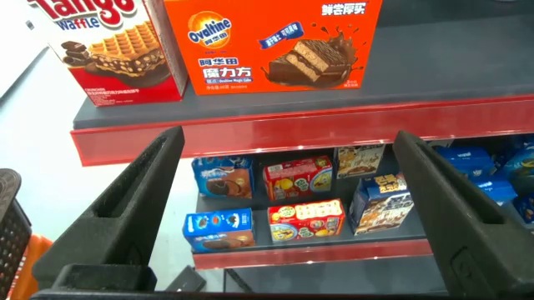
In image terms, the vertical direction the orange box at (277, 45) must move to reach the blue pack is down.
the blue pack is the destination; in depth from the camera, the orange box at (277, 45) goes farther
